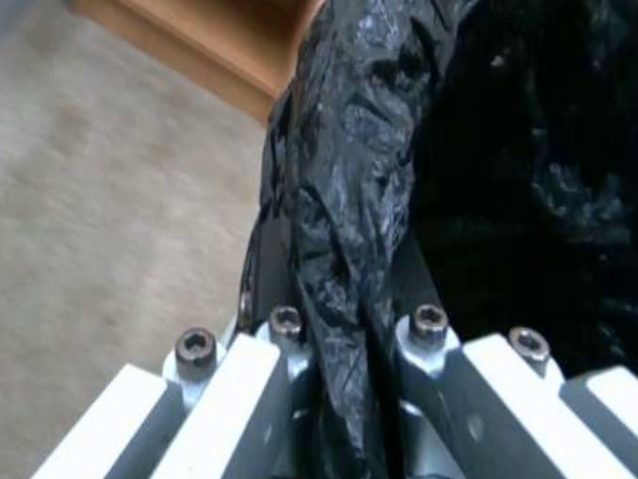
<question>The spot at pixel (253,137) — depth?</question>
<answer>It's roughly 84.7 centimetres from the lens.</answer>
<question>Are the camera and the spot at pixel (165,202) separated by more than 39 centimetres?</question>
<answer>yep</answer>
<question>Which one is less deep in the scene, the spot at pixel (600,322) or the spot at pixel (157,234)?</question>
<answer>The spot at pixel (600,322), by the look of it.</answer>
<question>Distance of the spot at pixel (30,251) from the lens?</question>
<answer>Looks like 50.4 centimetres.</answer>
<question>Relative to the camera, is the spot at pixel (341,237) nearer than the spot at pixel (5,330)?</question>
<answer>yep</answer>
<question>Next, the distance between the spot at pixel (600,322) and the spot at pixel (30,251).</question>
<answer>~53.8 centimetres</answer>
